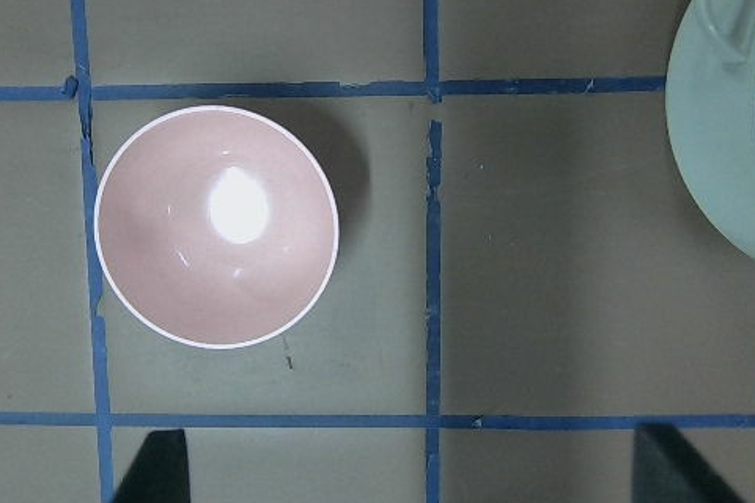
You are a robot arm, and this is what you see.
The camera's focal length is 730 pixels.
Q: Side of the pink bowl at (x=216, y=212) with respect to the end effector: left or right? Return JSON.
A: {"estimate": "left"}
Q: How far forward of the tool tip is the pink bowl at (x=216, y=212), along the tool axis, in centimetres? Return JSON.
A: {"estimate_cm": 34.0}
